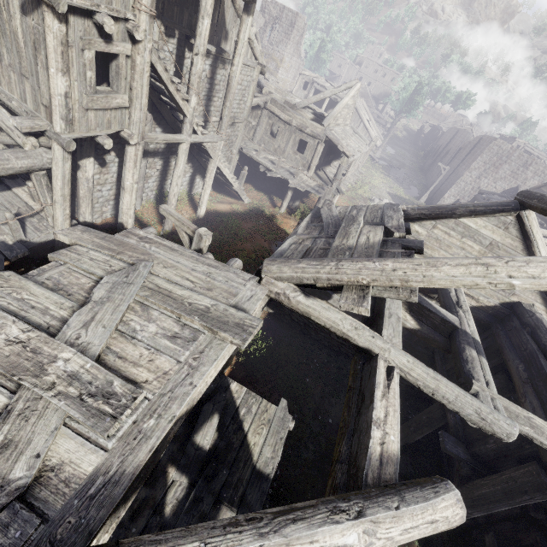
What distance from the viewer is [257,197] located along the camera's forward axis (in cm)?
2031

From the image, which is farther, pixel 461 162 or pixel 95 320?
pixel 461 162

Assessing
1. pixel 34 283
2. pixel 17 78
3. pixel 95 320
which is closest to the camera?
pixel 95 320

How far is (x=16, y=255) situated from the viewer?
7.79m

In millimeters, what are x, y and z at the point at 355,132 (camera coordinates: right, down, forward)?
(8152, -13980, 27031)

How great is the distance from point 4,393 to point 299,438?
8028 millimetres

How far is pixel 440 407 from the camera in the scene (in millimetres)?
8422

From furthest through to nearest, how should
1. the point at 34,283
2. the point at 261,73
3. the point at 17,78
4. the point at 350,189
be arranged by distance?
the point at 350,189 > the point at 261,73 > the point at 17,78 > the point at 34,283

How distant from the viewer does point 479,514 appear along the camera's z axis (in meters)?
6.16

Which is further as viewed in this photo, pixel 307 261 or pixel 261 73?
pixel 261 73

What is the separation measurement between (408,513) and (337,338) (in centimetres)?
899

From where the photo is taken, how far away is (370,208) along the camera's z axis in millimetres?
7918

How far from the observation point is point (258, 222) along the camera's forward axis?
16984 millimetres

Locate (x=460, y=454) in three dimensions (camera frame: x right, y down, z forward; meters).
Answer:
(4.57, 4.43, 6.70)

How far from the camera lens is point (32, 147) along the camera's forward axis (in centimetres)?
736

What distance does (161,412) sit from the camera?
107 inches

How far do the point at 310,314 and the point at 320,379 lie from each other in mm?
6745

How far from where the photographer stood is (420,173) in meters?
47.1

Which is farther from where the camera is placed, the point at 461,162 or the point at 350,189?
the point at 461,162

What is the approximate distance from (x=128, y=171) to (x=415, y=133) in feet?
271

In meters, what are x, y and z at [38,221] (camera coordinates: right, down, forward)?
(-7.51, -1.65, 8.73)

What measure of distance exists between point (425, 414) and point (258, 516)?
28.9ft

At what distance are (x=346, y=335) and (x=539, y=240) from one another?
21.2ft
